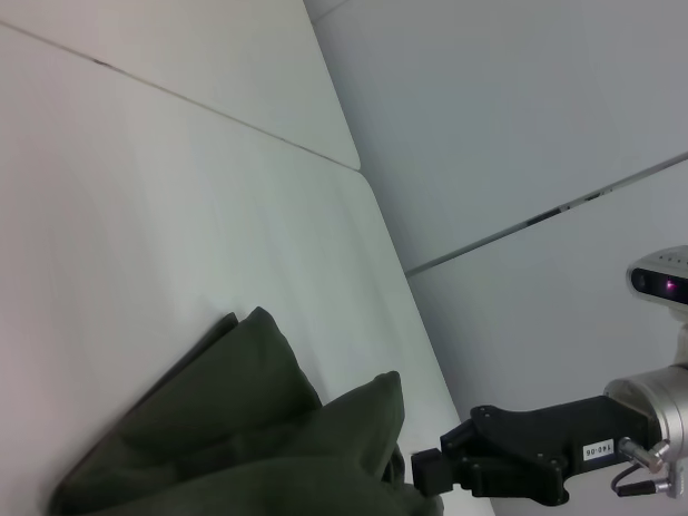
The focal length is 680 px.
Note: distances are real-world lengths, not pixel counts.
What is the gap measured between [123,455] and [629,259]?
24.80 inches

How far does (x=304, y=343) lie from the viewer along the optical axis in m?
0.551

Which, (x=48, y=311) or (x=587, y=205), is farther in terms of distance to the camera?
(x=587, y=205)

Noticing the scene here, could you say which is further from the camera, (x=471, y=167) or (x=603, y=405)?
(x=471, y=167)

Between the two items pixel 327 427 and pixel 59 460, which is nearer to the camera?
pixel 59 460

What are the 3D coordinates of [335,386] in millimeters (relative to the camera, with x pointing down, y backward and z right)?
(108, -569, -7)

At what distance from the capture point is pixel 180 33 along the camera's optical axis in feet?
1.885

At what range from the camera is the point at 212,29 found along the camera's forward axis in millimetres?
633

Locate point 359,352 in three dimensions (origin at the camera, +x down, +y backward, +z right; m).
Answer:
(0.089, -0.637, 0.014)

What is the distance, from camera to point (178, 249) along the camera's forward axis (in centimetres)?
44.9

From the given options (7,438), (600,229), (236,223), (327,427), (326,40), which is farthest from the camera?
(326,40)

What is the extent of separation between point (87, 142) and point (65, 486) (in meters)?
0.208

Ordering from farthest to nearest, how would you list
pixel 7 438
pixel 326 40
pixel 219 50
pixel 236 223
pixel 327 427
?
pixel 326 40 > pixel 219 50 > pixel 236 223 > pixel 327 427 > pixel 7 438

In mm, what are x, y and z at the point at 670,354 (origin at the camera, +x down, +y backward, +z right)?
(107, -759, 361)

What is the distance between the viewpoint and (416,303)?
87.7 centimetres

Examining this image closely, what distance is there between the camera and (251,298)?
50.4 centimetres

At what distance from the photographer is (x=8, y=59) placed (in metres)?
0.380

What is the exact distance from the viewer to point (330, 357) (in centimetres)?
58.2

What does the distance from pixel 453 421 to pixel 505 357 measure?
106 mm

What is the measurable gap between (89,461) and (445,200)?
0.629 meters

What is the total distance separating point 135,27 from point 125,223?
7.26 inches

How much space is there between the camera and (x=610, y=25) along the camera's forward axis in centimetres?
78.5

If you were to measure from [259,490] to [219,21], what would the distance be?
475 millimetres
